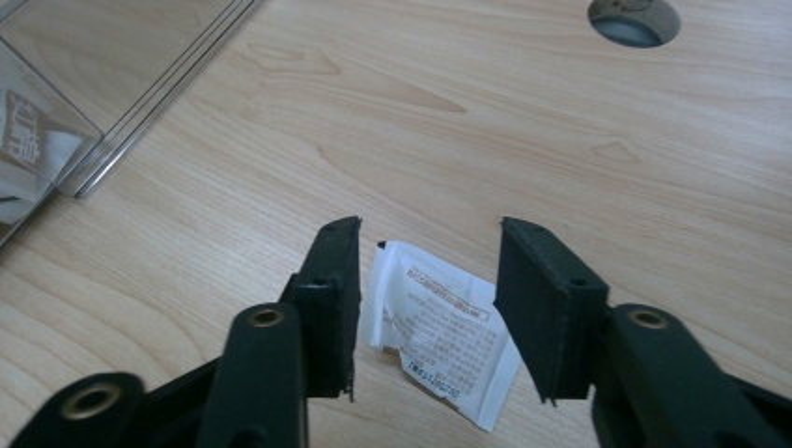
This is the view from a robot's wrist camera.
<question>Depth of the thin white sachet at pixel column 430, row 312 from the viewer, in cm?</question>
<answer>That's 15.1 cm.</answer>
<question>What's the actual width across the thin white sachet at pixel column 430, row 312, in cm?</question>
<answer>I'd say 6.3 cm.</answer>
